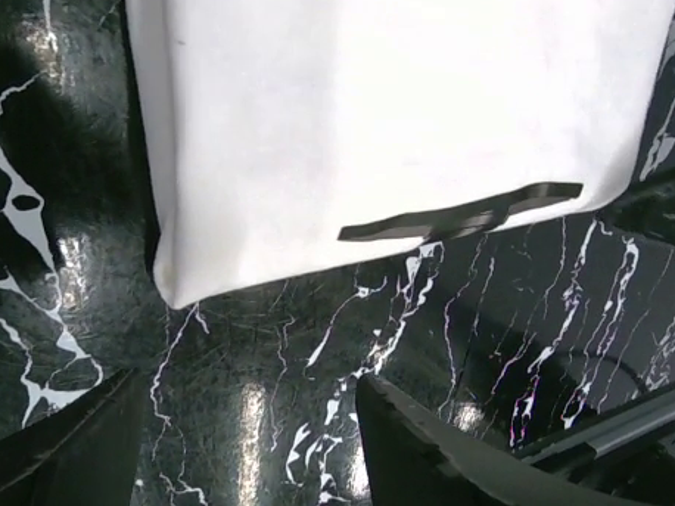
The white cloth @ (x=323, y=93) closer than 6 in to the fingertips? Reply YES or NO. Answer: YES
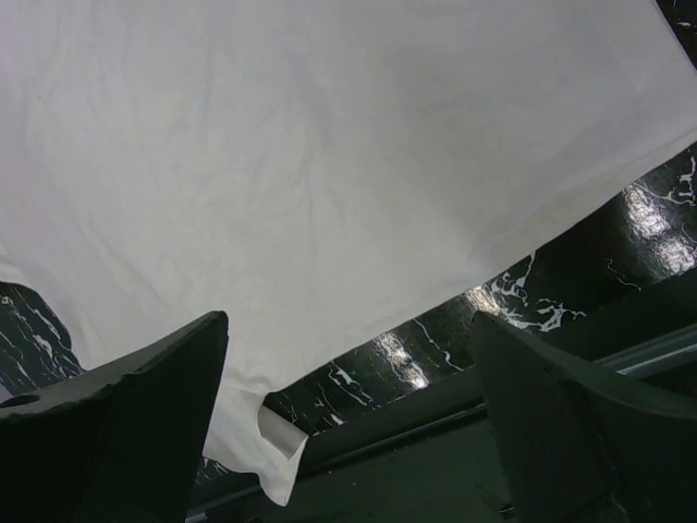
The white cloth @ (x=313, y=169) closer than 10 in to the fingertips? Reply YES or NO. Answer: YES
